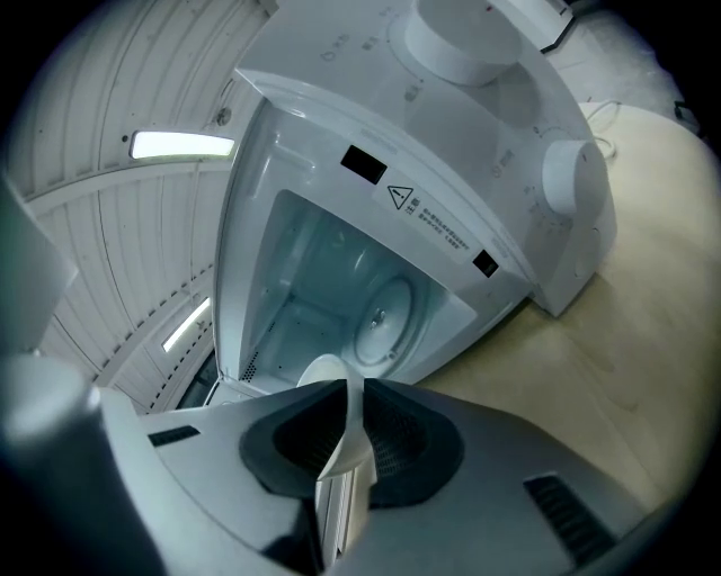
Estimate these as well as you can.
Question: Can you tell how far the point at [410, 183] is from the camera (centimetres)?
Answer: Roughly 8.3 cm

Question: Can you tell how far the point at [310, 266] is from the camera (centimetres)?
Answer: Roughly 40.5 cm

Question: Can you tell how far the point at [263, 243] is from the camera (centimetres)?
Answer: Roughly 10.9 cm

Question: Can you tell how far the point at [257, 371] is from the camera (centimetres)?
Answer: Roughly 25.9 cm

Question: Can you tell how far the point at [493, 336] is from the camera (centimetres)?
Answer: Roughly 15.3 cm

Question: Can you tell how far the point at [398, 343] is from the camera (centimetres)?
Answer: Roughly 22.1 cm

